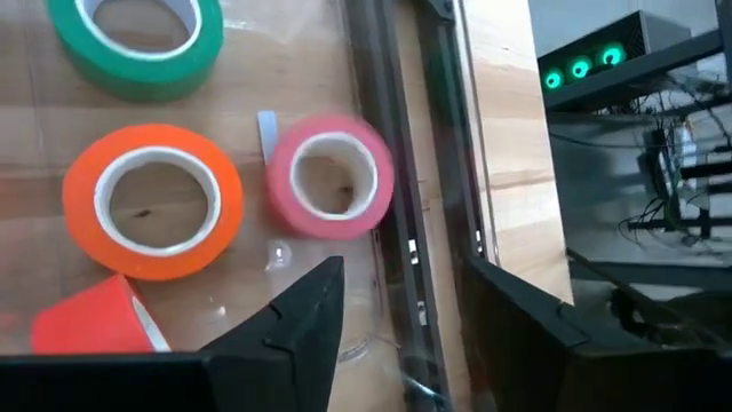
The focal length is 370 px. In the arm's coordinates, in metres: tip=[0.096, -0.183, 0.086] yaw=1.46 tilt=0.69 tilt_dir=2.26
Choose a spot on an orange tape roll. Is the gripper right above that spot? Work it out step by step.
Orange tape roll: pixel (135, 147)
Going straight down, the gripper lands at: (295, 259)
Offset right in the picture ≈ -0.075 m
Offset up in the picture ≈ 0.044 m
Picture right, in the arm's axes = (cos(yaw), sin(yaw)) = (cos(1.46), sin(1.46)) = (0.111, 0.994)
Picture up, in the arm's axes = (-sin(yaw), cos(yaw)) = (-0.994, 0.111)
Move = offset right × picture right + offset up × picture up = -0.075 × (0.111, 0.994) + 0.044 × (-0.994, 0.111) = (-0.052, -0.070) m
New position = tip + move = (0.096, -0.183) + (-0.052, -0.070) = (0.044, -0.253) m
Distance to move = √((-0.052)² + (-0.070)²) = 0.087 m
Lined up (within 0.02 m)? 0.087 ≥ 0.02, so no
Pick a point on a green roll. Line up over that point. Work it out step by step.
Green roll: pixel (143, 76)
Going straight down, the gripper lands at: (295, 259)
Offset right in the picture ≈ -0.075 m
Offset up in the picture ≈ 0.074 m
Picture right, in the arm's axes = (cos(yaw), sin(yaw)) = (cos(1.46), sin(1.46)) = (0.111, 0.994)
Picture up, in the arm's axes = (-sin(yaw), cos(yaw)) = (-0.994, 0.111)
Move = offset right × picture right + offset up × picture up = -0.075 × (0.111, 0.994) + 0.074 × (-0.994, 0.111) = (-0.082, -0.066) m
New position = tip + move = (0.096, -0.183) + (-0.082, -0.066) = (0.014, -0.249) m
Distance to move = √((-0.082)² + (-0.066)²) = 0.105 m
Lined up before the move (within 0.02 m)? 0.105 ≥ 0.02, so no
